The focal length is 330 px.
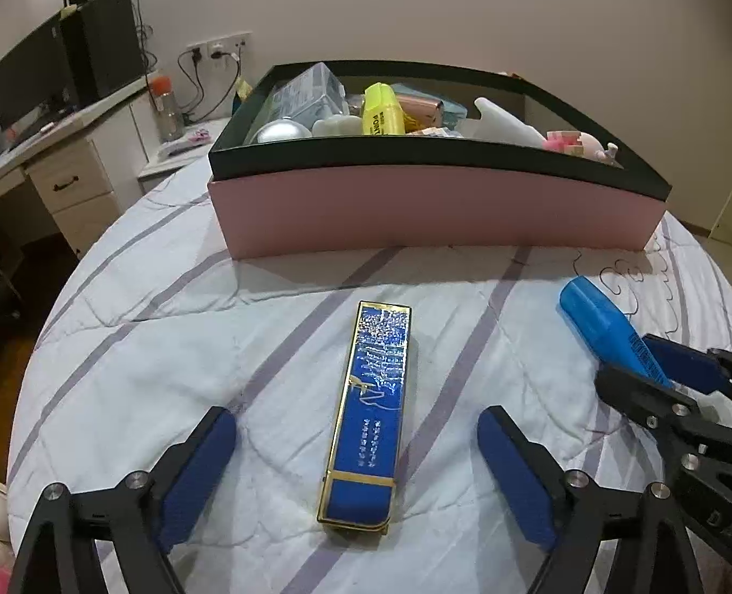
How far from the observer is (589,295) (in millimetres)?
131

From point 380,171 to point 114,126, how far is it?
1.020 metres

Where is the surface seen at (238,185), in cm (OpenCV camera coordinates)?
(-5.4, -4.9, 13.0)

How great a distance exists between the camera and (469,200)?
0.489 feet

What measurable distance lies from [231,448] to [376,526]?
53 mm

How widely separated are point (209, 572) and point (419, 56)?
1.390 metres

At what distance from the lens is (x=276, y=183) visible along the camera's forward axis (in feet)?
0.434

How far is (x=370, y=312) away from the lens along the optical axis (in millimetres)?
121

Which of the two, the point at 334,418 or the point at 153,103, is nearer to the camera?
the point at 334,418

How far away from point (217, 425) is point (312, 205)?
9.9 cm

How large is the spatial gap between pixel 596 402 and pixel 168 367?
178 mm

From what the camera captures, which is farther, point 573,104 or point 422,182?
point 573,104

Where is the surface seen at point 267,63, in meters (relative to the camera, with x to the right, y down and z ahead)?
(-0.349, -0.867, 0.963)

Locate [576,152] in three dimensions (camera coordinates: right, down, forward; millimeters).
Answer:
(128, -89, 158)

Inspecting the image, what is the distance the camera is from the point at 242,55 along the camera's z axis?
3.003 ft

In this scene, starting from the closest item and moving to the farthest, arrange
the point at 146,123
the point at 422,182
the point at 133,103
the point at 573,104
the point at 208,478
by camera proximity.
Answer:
1. the point at 208,478
2. the point at 422,182
3. the point at 133,103
4. the point at 146,123
5. the point at 573,104

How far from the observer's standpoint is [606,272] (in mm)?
162

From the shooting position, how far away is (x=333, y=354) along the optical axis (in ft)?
0.405

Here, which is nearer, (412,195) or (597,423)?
(597,423)

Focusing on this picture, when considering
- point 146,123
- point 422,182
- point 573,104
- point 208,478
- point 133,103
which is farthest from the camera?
point 573,104

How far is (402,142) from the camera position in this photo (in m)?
0.127

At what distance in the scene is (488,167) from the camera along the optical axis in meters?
0.137

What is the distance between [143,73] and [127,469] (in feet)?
4.403
